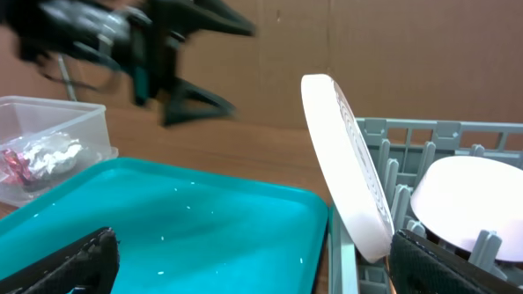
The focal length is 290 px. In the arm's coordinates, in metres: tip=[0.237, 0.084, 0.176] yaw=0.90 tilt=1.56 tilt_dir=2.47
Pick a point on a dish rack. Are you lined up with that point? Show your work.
Dish rack: at (408, 154)
Spot straight below the gripper: below the picture
Offset right in the picture ≈ 0.219 m
Offset up in the picture ≈ 0.295 m
Picture right, in the arm's axes = (cos(yaw), sin(yaw)) = (cos(0.90), sin(0.90)) = (0.622, 0.783)
Picture up, in the arm's axes = (-sin(yaw), cos(yaw)) = (-0.783, 0.622)
Move = offset right · picture right + offset up · picture up = 0.219 · (0.622, 0.783) + 0.295 · (-0.783, 0.622) = (-0.095, 0.355) m
Goal = tip + move = (0.237, 0.084) + (-0.095, 0.355) = (0.142, 0.439) m
Distance to move = √((-0.095)² + 0.355²) = 0.367 m
Lined up (within 0.02 m)? 0.367 ≥ 0.02, so no
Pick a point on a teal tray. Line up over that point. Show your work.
Teal tray: at (221, 233)
Spot straight below the gripper: below the picture
Offset right in the picture ≈ -0.049 m
Offset up in the picture ≈ 0.201 m
Picture right, in the arm's axes = (cos(yaw), sin(yaw)) = (cos(0.90), sin(0.90)) = (0.622, 0.783)
Picture up, in the arm's axes = (-sin(yaw), cos(yaw)) = (-0.783, 0.622)
Move = offset right · picture right + offset up · picture up = -0.049 · (0.622, 0.783) + 0.201 · (-0.783, 0.622) = (-0.188, 0.087) m
Goal = tip + move = (0.237, 0.084) + (-0.188, 0.087) = (0.049, 0.171) m
Distance to move = √((-0.188)² + 0.087²) = 0.207 m
Already lined up (within 0.02 m)? 0.207 ≥ 0.02, so no
